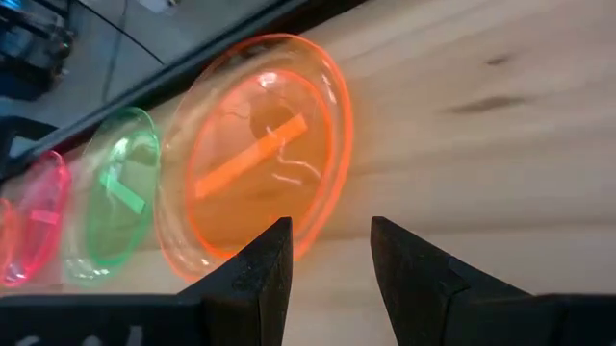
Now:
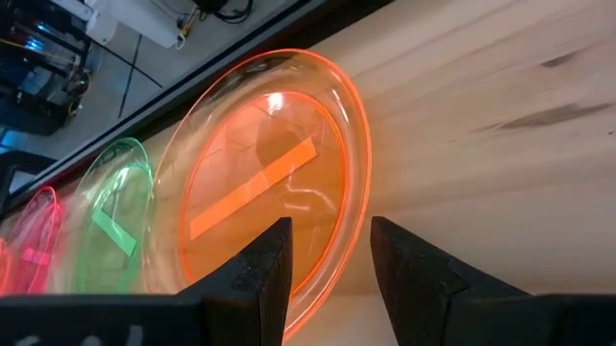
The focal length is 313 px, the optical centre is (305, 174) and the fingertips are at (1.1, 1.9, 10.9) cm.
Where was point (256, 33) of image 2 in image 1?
[254, 18]
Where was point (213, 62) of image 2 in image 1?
[216, 43]
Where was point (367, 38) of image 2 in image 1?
[351, 29]
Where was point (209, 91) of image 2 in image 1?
[213, 69]
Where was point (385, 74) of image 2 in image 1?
[365, 61]
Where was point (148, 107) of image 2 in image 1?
[153, 80]
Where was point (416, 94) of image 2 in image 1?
[389, 80]
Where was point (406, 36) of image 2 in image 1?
[383, 29]
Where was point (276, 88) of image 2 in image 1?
[272, 68]
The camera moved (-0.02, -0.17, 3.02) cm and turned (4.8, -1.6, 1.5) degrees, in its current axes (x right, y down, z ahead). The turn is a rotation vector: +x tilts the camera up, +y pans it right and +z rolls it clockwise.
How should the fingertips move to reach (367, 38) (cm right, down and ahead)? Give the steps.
In image 1: (351, 29)
Lens distortion: small
Corrected for the turn = (351, 29) rotated by (-4.8, 1.6, -1.5) degrees = (355, 58)
Shift in y = 58 - 38 = 20 px
Pixels from centre = 58 - 174 = -116 px
Depth = (focal length · move down - pixels from centre · move ahead) / shift = (313 · (-0.17) - (-116) · 3.02) / 20 = (-53.21 - (-350.32)) / 20 = 297.11 / 20 = 14.9 cm
Right of the camera = (x - centre x) · depth / focal length = (367 - 305) · 14.9 / 313 = 3.0 cm
Down from the camera = (y - centre y) · depth / focal length = (38 - 174) · 14.9 / 313 = -6.5 cm
Offset = (right, down, depth) - fingertips = (3.0, -6.5, 14.9) - (1.1, 1.9, 10.9) = (1.9, -8.4, 4.0) cm
Between the fingers? no
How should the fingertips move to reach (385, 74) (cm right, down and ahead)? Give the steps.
In image 1: (365, 61)
Lens distortion: small
Corrected for the turn = (365, 61) rotated by (-4.8, 1.6, -1.5) degrees = (370, 88)
Shift in x = 370 - 385 = -15 px
Pixels from centre = 370 - 305 = 65 px
Depth = (focal length · move right - pixels from centre · move ahead) / shift = (313 · (-0.02) - 65 · 3.02) / (-15) = (-6.26 - 196.3) / (-15) = -202.56 / (-15) = 13.5 cm
Right of the camera = (x - centre x) · depth / focal length = (385 - 305) · 13.5 / 313 = 3.5 cm
Down from the camera = (y - centre y) · depth / focal length = (74 - 174) · 13.5 / 313 = -4.3 cm
Offset = (right, down, depth) - fingertips = (3.5, -4.3, 13.5) - (1.1, 1.9, 10.9) = (2.4, -6.2, 2.6) cm
Between the fingers? no
